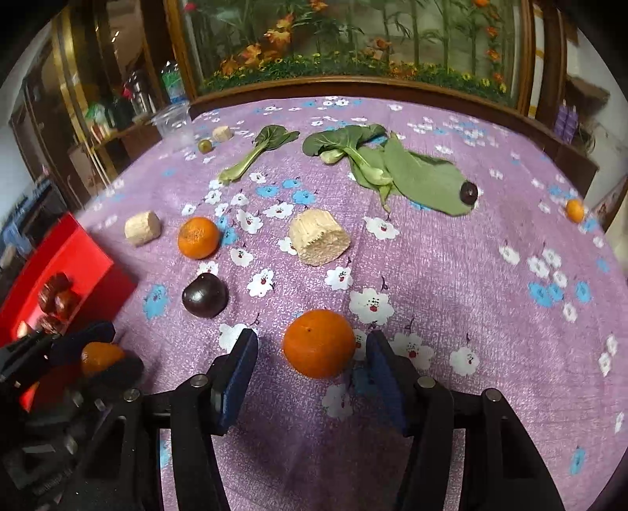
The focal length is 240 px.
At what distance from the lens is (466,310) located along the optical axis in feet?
0.422

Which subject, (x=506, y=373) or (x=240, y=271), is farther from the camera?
(x=240, y=271)

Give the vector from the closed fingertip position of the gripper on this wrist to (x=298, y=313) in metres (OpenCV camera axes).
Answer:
(-0.008, -0.012, 0.010)

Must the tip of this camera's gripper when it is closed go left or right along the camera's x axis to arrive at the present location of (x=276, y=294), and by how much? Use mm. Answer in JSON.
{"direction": "left", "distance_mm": 22}

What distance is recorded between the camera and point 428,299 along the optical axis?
136 mm

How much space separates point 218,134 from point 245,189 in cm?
19.3

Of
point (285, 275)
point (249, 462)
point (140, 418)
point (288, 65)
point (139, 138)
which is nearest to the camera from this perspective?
point (140, 418)

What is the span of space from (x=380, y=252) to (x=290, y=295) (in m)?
0.067

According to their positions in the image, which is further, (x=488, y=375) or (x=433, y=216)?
(x=433, y=216)

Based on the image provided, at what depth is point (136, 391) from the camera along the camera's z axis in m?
0.062

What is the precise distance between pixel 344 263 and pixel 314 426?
100mm

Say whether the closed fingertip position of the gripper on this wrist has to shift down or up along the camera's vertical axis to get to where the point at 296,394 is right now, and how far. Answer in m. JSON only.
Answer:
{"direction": "down", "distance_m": 0.026}

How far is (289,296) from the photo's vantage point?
0.147 m

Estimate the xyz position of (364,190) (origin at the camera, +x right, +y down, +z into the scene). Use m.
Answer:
(0.048, -0.073, 0.206)

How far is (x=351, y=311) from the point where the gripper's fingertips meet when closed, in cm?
2.7

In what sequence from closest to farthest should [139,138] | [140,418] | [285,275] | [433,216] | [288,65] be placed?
[140,418] < [285,275] < [433,216] < [288,65] < [139,138]

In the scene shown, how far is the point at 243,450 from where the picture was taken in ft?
0.305

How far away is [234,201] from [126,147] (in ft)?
5.523

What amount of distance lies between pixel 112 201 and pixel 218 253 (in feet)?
0.952

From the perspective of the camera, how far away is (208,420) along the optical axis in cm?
6.2

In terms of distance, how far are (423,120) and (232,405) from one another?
1.573 feet

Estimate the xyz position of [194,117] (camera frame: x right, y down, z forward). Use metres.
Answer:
(-0.690, -0.918, 1.102)

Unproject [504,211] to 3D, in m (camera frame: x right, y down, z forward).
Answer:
(0.200, -0.062, 0.183)

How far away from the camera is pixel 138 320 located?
0.475 ft

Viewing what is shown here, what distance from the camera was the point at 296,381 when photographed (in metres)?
0.115

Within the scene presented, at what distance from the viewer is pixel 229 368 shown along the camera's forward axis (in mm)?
85

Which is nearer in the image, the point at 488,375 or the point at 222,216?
the point at 488,375
